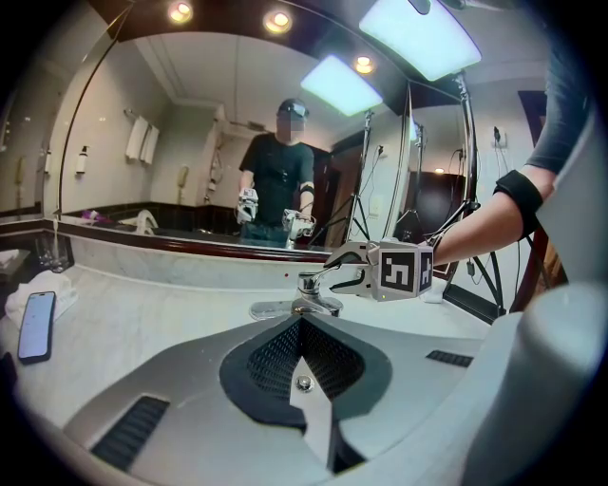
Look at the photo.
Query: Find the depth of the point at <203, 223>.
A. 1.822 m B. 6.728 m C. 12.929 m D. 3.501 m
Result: A
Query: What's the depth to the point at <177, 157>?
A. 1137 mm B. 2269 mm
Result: A
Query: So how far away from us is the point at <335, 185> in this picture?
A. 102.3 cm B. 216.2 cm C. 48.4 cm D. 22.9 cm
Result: B
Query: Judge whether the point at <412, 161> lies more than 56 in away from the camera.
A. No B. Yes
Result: A
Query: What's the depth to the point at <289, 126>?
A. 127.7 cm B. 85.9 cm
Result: B
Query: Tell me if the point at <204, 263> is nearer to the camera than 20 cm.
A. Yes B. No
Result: B
